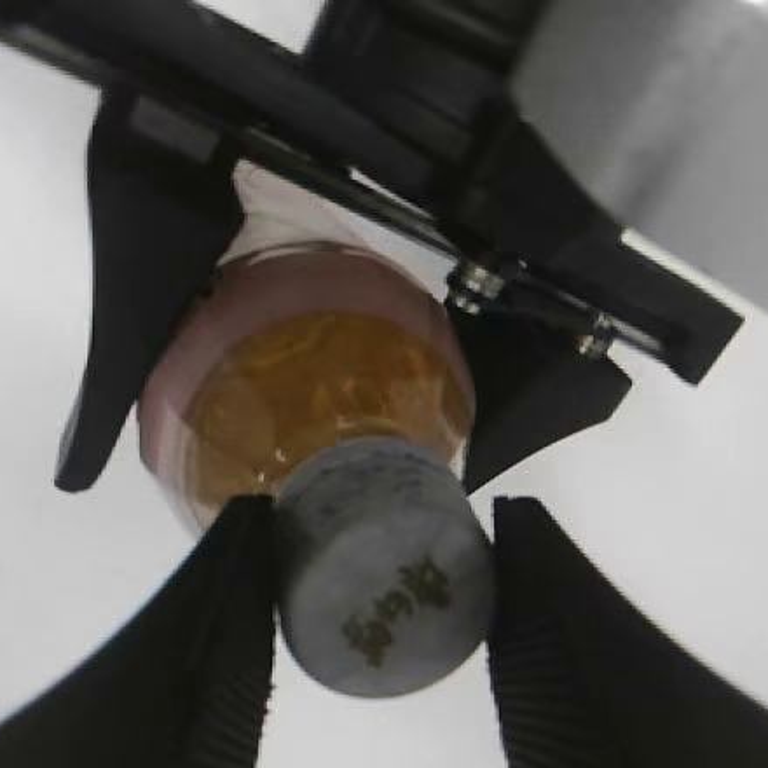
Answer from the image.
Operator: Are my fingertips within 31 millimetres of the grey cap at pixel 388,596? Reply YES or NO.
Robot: YES
